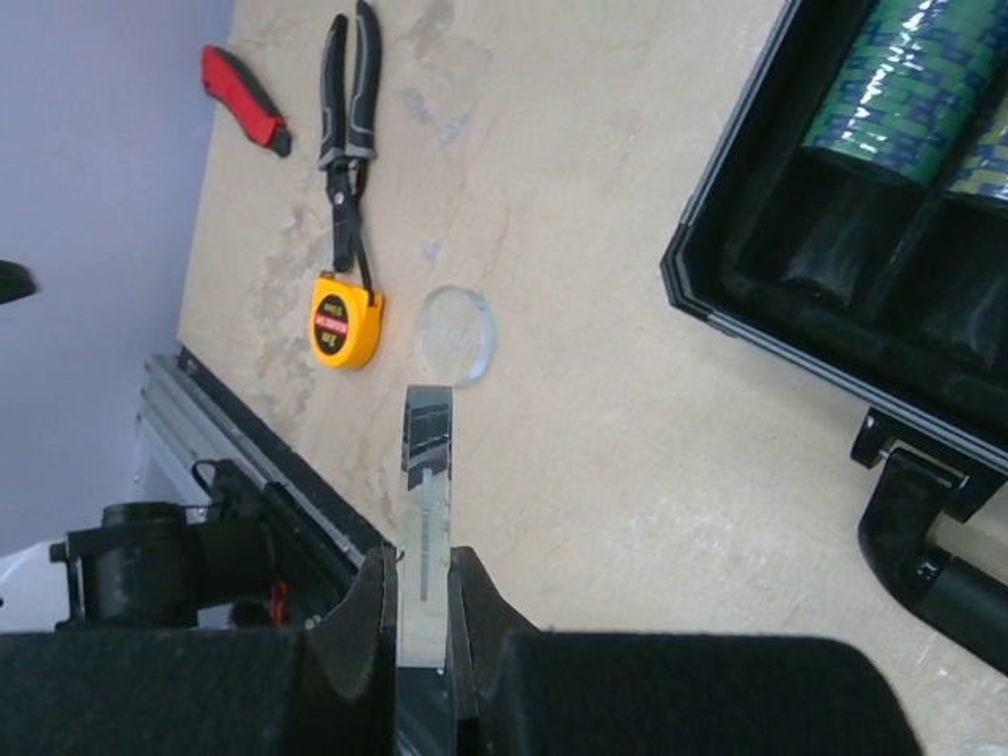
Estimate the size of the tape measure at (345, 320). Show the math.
Physical size ~ 5.2 cm
Edge pixels: (339, 367), (350, 286)
Size in pixels = sqrt((350 - 339)**2 + (367 - 286)**2) = 82 px
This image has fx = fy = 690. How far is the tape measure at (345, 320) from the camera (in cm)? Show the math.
Distance from the camera = focal length * physical size / size in pixels = 690 * 5.2 / 82 = 43.8 cm
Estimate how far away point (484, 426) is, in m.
0.377
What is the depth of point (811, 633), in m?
0.247
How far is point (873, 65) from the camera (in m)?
0.199
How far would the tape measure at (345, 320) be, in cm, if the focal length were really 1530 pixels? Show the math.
Distance from the camera = focal length * physical size / size in pixels = 1530 * 5.2 / 82 = 97.0 cm
